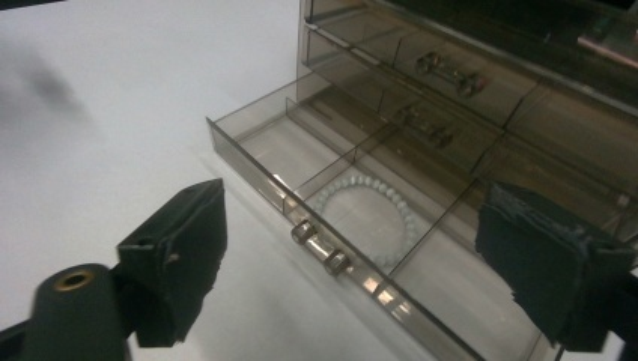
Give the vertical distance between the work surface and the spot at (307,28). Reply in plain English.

Its height is 6.8 cm.

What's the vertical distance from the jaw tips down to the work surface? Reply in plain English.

The drop is 8.4 cm.

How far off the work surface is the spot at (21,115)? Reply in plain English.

It's 0.0 cm up.

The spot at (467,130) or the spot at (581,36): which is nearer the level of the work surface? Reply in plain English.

The spot at (467,130) is lower.

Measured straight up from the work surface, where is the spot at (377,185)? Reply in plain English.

Its height is 0.0 cm.

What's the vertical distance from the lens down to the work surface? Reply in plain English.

The camera is at 17.2 cm.

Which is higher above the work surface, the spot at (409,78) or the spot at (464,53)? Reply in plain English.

The spot at (464,53) is higher.

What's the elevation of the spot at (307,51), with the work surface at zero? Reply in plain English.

It's 5.1 cm up.

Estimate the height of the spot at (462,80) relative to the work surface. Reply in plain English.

It's 8.7 cm up.

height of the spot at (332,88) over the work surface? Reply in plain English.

Its height is 3.4 cm.

